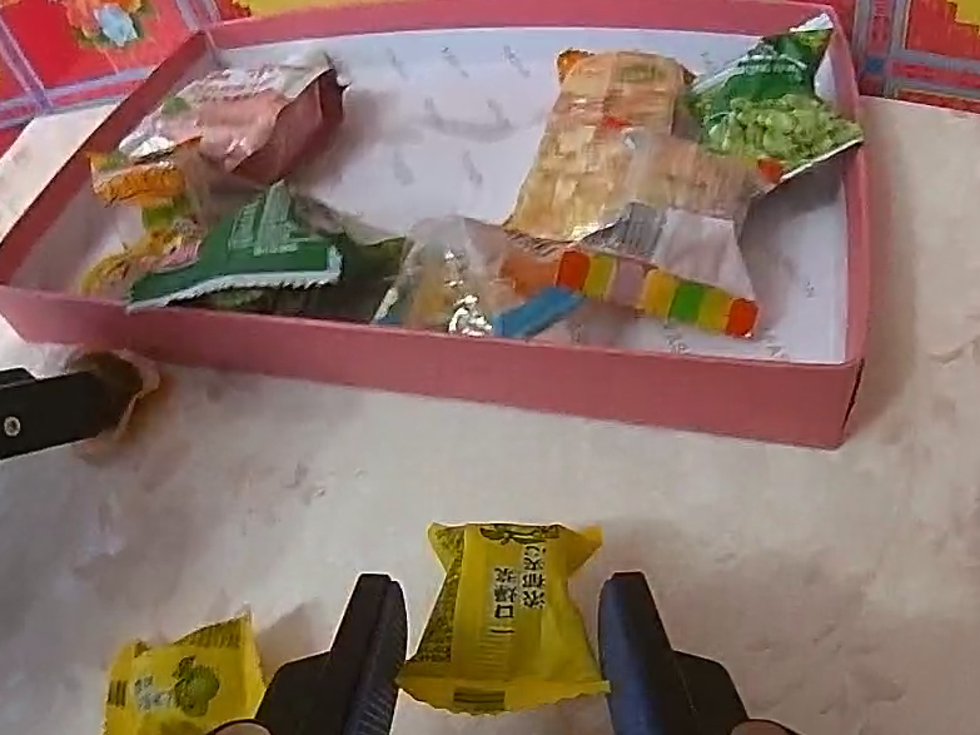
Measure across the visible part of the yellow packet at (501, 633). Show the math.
Real size ≈ 3.3 cm
Opposite edges: (501, 522), (501, 714)
Size in pixels = 714 − 522 = 192 px
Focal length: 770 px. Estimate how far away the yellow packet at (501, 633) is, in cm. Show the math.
Depth = focal length × real size / size in pixels = 770 × 3.3 / 192 = 13.2 cm
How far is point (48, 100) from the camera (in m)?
0.378
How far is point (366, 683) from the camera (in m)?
0.093
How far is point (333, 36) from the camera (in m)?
0.307
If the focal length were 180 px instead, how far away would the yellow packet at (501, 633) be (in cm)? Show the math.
Depth = focal length × real size / size in pixels = 180 × 3.3 / 192 = 3.1 cm
